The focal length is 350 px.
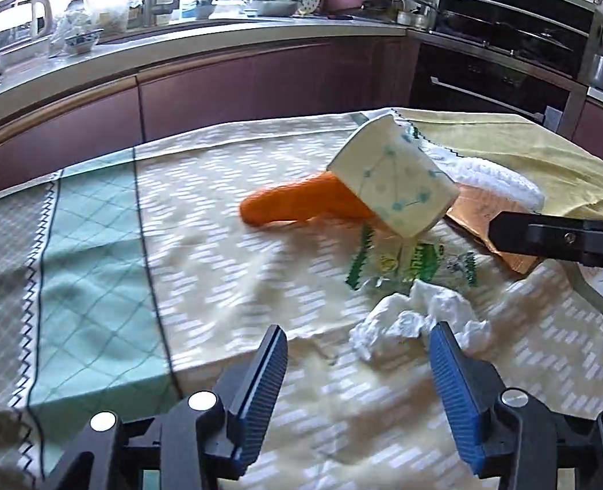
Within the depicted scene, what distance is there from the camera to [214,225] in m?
0.258

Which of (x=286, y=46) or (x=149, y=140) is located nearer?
(x=149, y=140)

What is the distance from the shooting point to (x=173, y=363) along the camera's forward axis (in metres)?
0.166

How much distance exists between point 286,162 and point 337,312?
0.188 metres

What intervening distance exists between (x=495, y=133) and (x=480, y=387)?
51.8 centimetres

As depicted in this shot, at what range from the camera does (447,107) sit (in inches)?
60.51

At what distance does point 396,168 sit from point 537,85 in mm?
1591

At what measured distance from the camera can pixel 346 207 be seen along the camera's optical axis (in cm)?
25.3

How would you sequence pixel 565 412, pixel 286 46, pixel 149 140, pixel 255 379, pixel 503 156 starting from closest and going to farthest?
pixel 255 379
pixel 565 412
pixel 503 156
pixel 149 140
pixel 286 46

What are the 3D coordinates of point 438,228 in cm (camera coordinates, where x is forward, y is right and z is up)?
(27.0, 11.0, 1.3)

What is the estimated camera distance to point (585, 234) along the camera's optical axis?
116mm

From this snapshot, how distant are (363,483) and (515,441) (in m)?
0.088

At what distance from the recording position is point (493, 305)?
20.4 cm

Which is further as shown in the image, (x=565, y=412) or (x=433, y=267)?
(x=433, y=267)

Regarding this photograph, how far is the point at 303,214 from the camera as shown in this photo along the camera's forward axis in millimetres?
254

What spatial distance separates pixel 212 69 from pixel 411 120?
470mm

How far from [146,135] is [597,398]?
29.30 inches

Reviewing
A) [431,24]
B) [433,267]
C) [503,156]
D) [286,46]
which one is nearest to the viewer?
[433,267]

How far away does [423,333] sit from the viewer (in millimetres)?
179

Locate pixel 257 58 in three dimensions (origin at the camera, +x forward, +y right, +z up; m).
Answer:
(0.790, -0.122, 0.456)

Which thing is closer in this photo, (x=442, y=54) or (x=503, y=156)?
(x=503, y=156)

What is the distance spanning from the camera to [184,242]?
0.241 metres

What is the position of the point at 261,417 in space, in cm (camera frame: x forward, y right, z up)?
(8.8, -1.2, -4.6)
